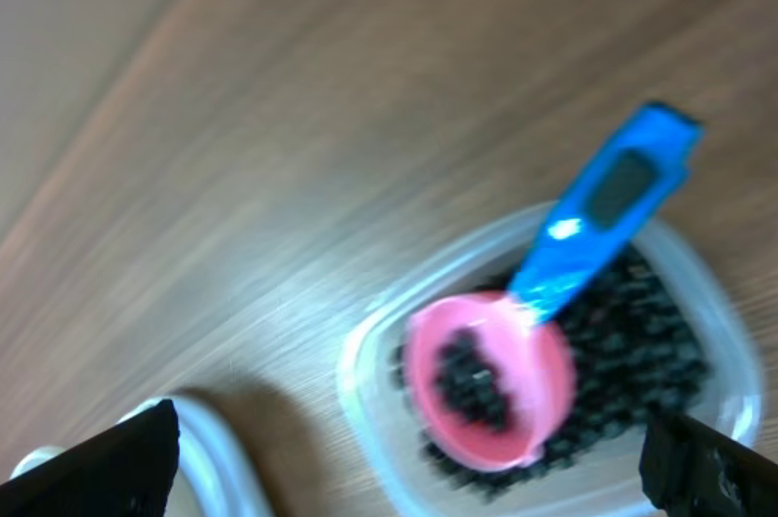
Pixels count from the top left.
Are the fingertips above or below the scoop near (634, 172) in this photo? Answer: below
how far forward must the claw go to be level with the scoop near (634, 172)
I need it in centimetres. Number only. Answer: 7.6
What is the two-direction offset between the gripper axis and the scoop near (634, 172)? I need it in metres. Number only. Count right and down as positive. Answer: (0.066, -0.031)
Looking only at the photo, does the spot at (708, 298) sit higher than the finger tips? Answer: yes
